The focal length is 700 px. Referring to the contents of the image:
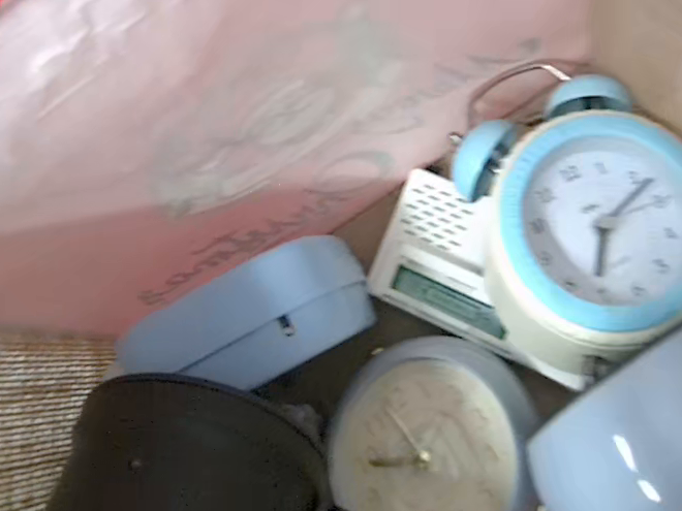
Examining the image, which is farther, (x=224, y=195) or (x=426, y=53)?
(x=224, y=195)

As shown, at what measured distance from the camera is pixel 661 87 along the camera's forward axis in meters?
0.221

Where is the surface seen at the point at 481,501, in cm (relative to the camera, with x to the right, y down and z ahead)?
(4.9, 7.7, 24.1)

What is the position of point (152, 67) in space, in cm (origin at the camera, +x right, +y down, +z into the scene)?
(-4.4, -4.2, 16.6)

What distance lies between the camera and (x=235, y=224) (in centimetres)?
27.7

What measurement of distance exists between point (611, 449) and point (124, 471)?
0.466 ft

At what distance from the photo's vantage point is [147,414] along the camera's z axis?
22.7cm

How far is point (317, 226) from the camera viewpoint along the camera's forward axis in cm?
31.3

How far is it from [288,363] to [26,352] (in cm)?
9.2

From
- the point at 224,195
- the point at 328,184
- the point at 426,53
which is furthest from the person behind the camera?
the point at 328,184

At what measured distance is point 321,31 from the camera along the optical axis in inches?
7.33

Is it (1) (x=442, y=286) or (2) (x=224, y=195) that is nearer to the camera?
(2) (x=224, y=195)

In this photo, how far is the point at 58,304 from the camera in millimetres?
261

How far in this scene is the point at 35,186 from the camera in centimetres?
19.0

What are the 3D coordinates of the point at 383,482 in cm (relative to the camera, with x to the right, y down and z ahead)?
(1.7, 7.5, 25.7)

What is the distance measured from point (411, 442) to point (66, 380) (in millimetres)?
127

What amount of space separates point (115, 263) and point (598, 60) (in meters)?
0.195

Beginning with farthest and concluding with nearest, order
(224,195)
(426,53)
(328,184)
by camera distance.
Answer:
(328,184), (224,195), (426,53)

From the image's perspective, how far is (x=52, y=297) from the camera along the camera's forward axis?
25.4 centimetres

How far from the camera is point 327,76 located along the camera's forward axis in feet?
0.688

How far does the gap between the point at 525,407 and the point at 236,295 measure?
0.359 feet

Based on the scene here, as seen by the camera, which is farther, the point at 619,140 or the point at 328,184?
the point at 328,184

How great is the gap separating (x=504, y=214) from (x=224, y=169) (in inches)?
3.74
